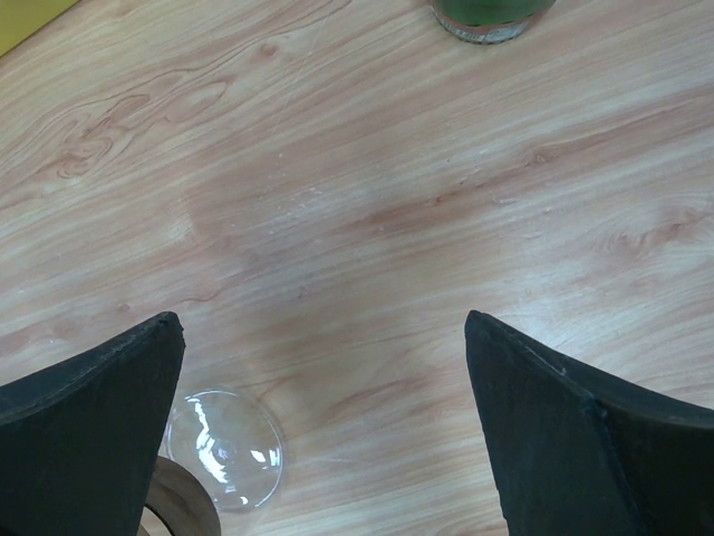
Question: Give the lateral move that would center the gripper on the green bottle. In cm, please. Leave out the unit. Use signs: + is left.
Answer: -7.4

Question: Distance from the jaw tips to the green bottle along the approach axis, in cm? Leave out the unit.
Answer: 12.9

